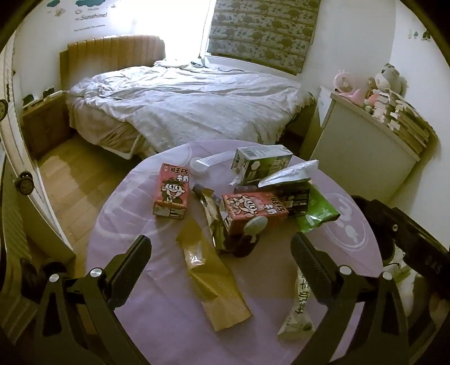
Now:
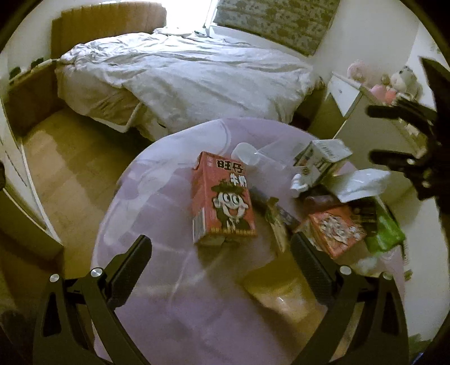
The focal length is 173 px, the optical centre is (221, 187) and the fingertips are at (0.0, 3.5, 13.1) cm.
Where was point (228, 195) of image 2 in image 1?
[172, 185]
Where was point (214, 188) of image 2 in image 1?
[164, 182]
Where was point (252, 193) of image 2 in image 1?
[194, 187]
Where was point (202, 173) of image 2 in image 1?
[160, 174]
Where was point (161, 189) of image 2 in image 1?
[139, 186]
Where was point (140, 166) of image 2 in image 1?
[129, 175]
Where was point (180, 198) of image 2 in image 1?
[149, 191]
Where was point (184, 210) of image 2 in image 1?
[151, 197]
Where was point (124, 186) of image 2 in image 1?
[119, 185]
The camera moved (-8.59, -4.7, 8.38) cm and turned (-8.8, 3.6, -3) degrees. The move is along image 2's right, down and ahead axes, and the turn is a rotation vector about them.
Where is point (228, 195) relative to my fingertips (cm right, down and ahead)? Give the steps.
Match in image 1: (172, 185)
Lens distortion: small
Without the rotation = (172, 185) rotated by (8.8, -3.6, 3) degrees = (160, 155)
Disparity in x = 160 − 228 = -68 px
Pixels from centre = 160 − 221 = -61 px
Depth = (focal length × move right − pixels from centre × move ahead) ÷ disparity = (173 × (-8.59) − (-61) × 8.38) ÷ (-68) = (-1486.07 − (-511.18)) ÷ (-68) = -974.89 ÷ (-68) = 14.3 cm
Right of the camera = (x − centre x) × depth ÷ focal length = (228 − 221) × 14.3 ÷ 173 = 0.6 cm
Down from the camera = (y − centre y) × depth ÷ focal length = (195 − 187) × 14.3 ÷ 173 = 0.7 cm
Offset = (right, down, depth) − fingertips = (0.6, 0.7, 14.3) − (0.0, 3.5, 13.1) = (0.6, -2.8, 1.2) cm
Between the fingers? no
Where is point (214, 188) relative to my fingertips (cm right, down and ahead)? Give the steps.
Match in image 1: (164, 182)
Lens distortion: small
Without the rotation = (164, 182) rotated by (8.8, -3.6, 3) degrees = (152, 151)
Disparity in x = 152 − 214 = -62 px
Pixels from centre = 152 − 221 = -69 px
Depth = (focal length × move right − pixels from centre × move ahead) ÷ disparity = (173 × (-8.59) − (-69) × 8.38) ÷ (-62) = (-1486.07 − (-578.22)) ÷ (-62) = -907.85 ÷ (-62) = 14.6 cm
Right of the camera = (x − centre x) × depth ÷ focal length = (214 − 221) × 14.6 ÷ 173 = -0.6 cm
Down from the camera = (y − centre y) × depth ÷ focal length = (188 − 187) × 14.6 ÷ 173 = 0.1 cm
Offset = (right, down, depth) − fingertips = (-0.6, 0.1, 14.6) − (0.0, 3.5, 13.1) = (-0.6, -3.4, 1.5) cm
Between the fingers? no
